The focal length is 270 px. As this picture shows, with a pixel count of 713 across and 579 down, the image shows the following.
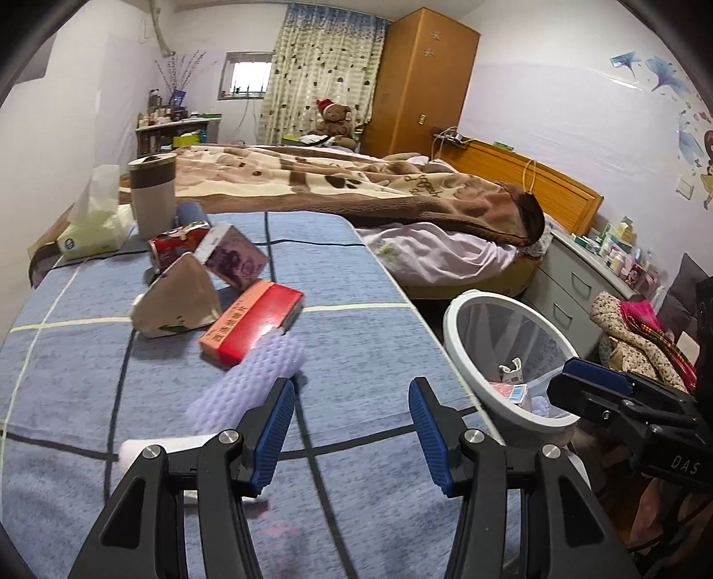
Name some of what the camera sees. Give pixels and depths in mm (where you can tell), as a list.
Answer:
- brown blanket [357, 178]: 1016 mm
- brown folded carton [178, 299]: 224 mm
- wardrobe [424, 80]
- blue plaid cloth [357, 339]: 278 mm
- tissue pack [94, 228]
- lilac foam net sleeve [250, 379]

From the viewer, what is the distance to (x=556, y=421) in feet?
0.722

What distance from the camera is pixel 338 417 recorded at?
0.207 metres

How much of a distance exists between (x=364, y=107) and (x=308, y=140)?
0.686 metres

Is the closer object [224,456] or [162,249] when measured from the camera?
[224,456]

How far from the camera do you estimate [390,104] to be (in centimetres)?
179.1

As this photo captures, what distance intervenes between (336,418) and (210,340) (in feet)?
0.423

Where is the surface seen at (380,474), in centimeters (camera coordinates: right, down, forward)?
(1.9, 11.7, 17.3)

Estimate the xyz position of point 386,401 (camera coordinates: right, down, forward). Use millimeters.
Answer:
(28, 76, 225)

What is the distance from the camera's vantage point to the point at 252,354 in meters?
0.198

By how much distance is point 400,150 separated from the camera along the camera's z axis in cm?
187.1

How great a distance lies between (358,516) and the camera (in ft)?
0.479

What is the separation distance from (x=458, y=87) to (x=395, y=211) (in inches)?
77.29

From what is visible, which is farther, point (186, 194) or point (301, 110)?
point (301, 110)

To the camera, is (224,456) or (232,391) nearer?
(224,456)

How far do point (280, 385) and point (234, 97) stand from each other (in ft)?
9.641

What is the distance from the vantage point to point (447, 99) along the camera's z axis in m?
1.636

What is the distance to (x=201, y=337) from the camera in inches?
8.61
